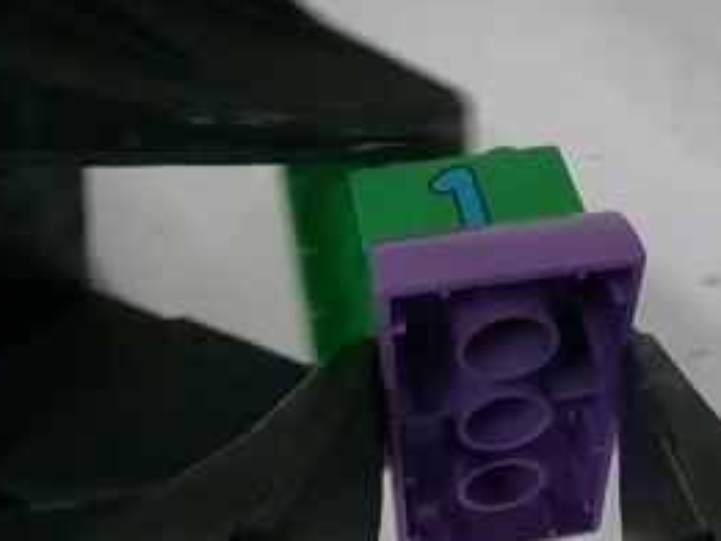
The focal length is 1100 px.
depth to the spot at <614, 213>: 5.2in
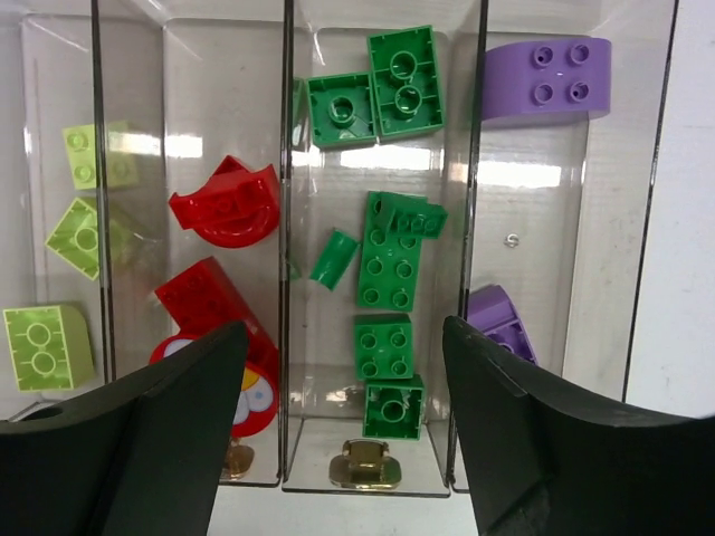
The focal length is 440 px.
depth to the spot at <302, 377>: 10.3in
